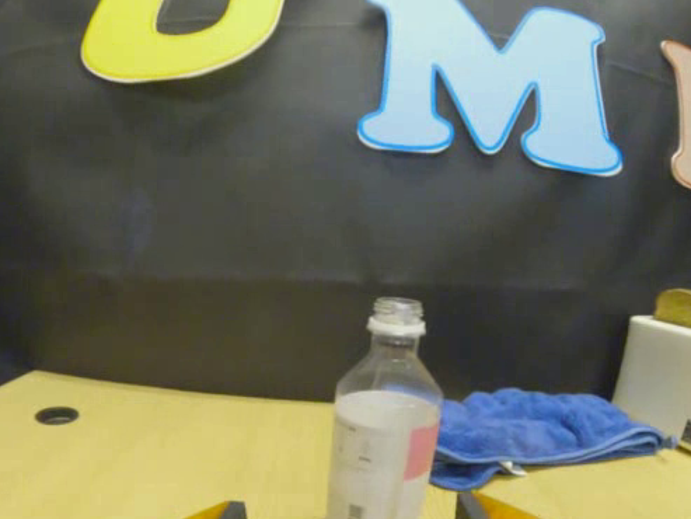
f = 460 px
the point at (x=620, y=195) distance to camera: 56.1 cm
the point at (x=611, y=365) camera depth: 57.7 cm
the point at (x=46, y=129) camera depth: 52.2 cm
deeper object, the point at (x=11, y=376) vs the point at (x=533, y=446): the point at (x=11, y=376)
